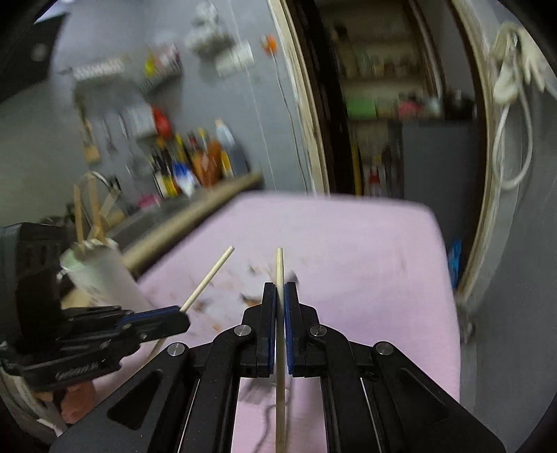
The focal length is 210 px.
The estimated distance from the surface at column 221, row 135 to the white utensil holder seen at column 104, row 275 is 72.6 cm.
Weighing the white utensil holder seen at column 104, row 275 against the surface at column 166, row 75 for camera distance, the nearer is the white utensil holder seen at column 104, row 275.
Out of the surface at column 335, row 115 and the surface at column 118, row 117, closest to the camera is the surface at column 118, row 117.
From the camera's viewpoint, the closer of the surface at column 225, row 276 and the surface at column 221, row 135 is the surface at column 225, row 276.
Relative to the camera, the surface at column 333, row 206 sits at a depth of 41.6 cm.
In camera coordinates, the surface at column 131, row 207 has a depth of 82.8 cm.
As the crow flies, the surface at column 131, row 207 to the surface at column 166, row 75 is 64.3 cm.
Straight-line distance, the surface at column 335, row 115 to the surface at column 333, row 206: 118.7 cm.
